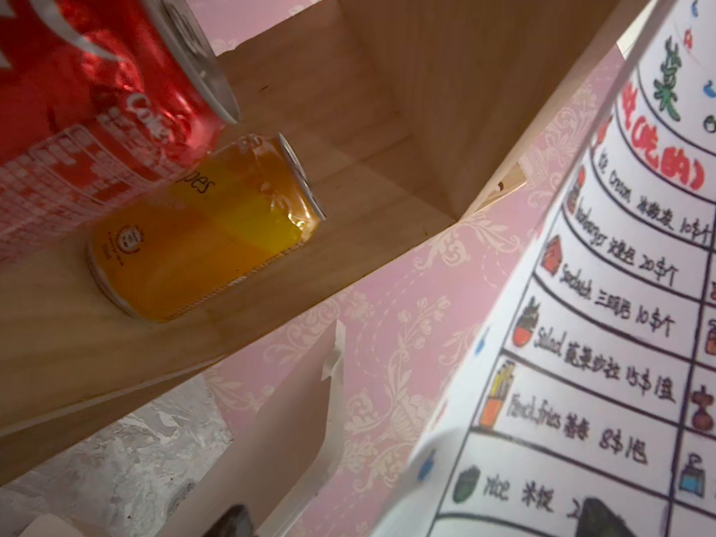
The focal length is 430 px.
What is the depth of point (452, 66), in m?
0.191
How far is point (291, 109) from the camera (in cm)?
34.2
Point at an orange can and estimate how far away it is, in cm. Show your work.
Pixel: (240, 212)
Edges: (102, 289), (302, 172)
Size in the image = √((302 − 102)² + (289 − 172)²) = 232 px
Real size ≈ 11.5 cm
Depth = focal length × real size / size in the image = 430 × 11.5 / 232 = 21.3 cm
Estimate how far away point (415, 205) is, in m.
0.342
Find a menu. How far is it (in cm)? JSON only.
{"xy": [650, 380], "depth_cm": 13.9}
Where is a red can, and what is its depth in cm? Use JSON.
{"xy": [18, 89], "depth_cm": 9.0}
